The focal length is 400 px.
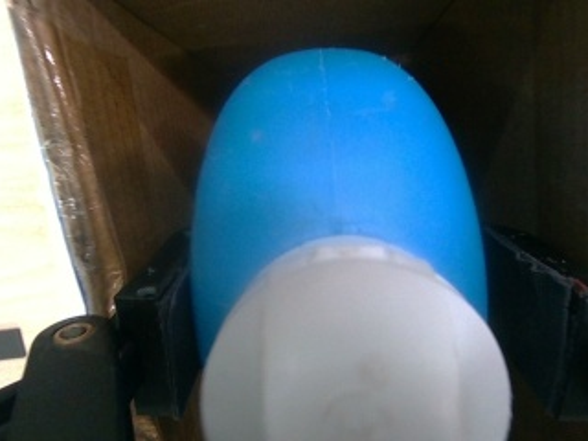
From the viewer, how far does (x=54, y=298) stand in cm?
27.8

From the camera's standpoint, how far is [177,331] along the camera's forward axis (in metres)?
0.07

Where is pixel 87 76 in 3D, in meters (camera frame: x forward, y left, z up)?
(0.079, 0.040, 0.028)

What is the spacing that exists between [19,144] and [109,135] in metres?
0.23

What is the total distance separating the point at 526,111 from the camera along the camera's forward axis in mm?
94

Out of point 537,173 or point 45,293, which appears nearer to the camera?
point 537,173

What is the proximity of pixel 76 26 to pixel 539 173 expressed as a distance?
0.10 m

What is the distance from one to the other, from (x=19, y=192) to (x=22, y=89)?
66 millimetres

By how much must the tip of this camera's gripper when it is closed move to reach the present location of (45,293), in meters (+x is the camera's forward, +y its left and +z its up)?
(0.165, 0.184, -0.042)

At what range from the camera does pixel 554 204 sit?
7.5cm

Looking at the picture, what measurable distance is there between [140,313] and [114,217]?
1.9 cm

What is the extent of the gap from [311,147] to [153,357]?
0.149ft

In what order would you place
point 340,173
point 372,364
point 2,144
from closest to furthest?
point 372,364
point 340,173
point 2,144

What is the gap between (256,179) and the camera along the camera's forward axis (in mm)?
71

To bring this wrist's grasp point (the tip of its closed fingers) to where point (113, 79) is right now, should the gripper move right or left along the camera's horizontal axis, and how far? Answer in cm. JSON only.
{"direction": "left", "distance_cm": 5.3}

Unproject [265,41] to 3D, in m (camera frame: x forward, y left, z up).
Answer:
(0.126, 0.009, 0.057)

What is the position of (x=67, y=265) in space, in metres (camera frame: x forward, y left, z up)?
(0.273, 0.153, -0.030)

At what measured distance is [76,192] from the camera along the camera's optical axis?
7.6cm

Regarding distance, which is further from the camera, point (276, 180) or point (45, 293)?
point (45, 293)

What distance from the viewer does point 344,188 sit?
0.223 feet

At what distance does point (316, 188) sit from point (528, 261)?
4.3cm

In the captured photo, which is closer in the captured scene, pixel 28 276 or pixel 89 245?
pixel 89 245

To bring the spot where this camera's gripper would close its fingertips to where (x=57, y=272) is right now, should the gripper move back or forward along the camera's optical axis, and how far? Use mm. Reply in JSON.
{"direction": "forward", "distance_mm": 158}

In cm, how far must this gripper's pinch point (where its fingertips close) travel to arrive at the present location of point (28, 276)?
25.6

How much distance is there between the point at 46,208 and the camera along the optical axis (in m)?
0.27

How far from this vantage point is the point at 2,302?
0.28 metres

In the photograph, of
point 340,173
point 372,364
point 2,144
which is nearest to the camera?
point 372,364
